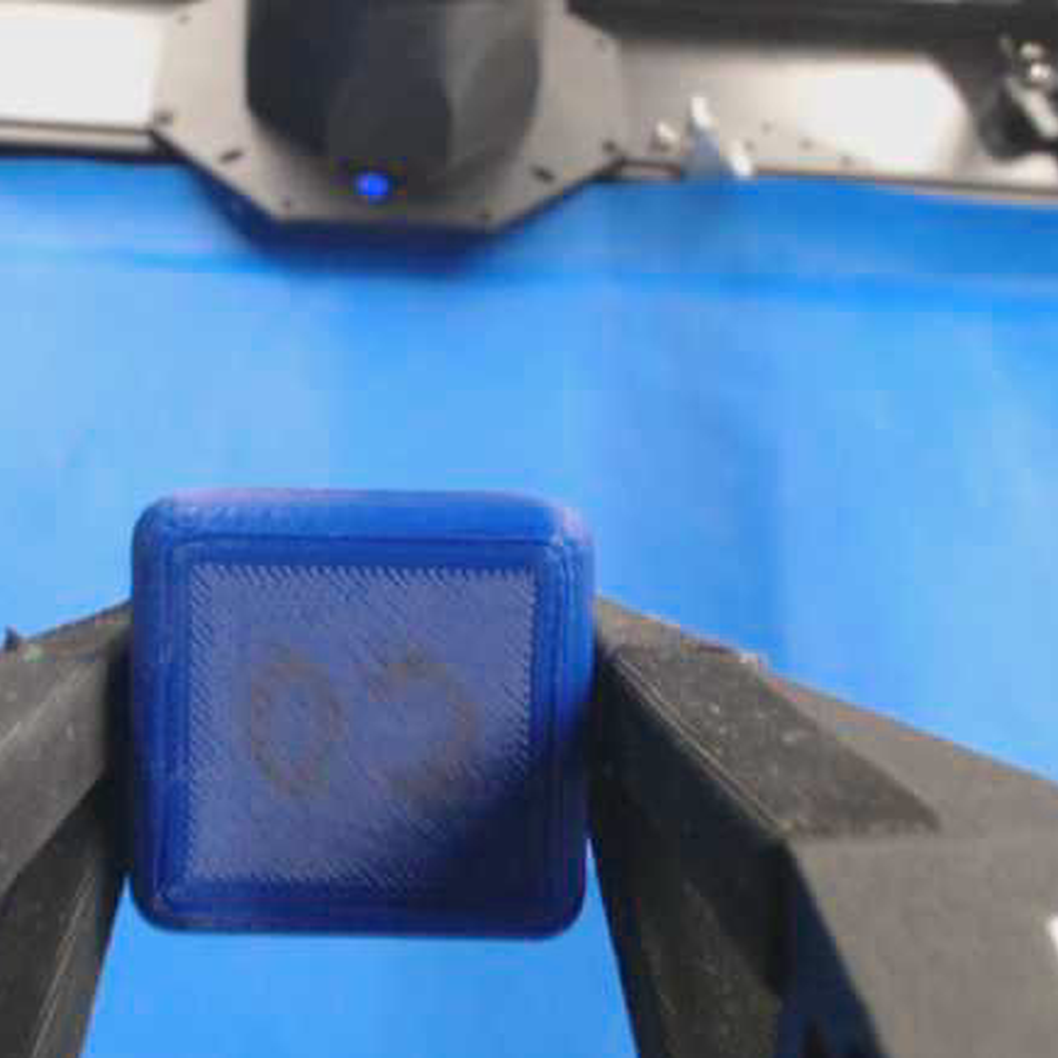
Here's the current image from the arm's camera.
The distance from the camera to the block is 0.141 m.
Width-wise, the block comes in at 0.041 m.
